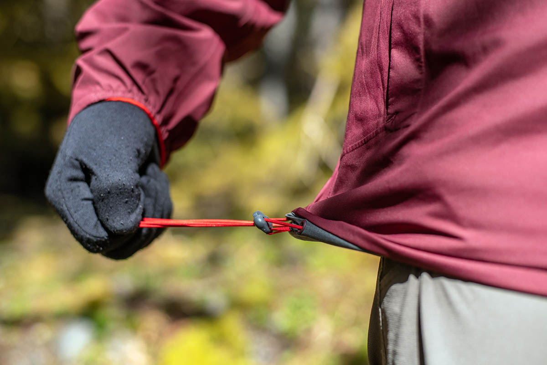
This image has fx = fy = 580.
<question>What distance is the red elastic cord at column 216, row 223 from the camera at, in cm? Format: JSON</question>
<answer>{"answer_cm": 43.0}</answer>
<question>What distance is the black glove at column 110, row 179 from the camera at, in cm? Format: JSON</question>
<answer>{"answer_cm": 41.8}</answer>
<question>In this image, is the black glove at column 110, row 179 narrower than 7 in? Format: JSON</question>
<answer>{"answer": true}</answer>
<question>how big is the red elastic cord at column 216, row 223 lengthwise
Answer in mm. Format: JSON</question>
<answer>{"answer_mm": 119}</answer>
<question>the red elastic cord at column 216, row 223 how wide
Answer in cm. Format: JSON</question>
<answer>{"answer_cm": 0.5}</answer>
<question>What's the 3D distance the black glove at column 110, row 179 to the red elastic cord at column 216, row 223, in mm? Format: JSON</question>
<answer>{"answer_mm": 83}</answer>
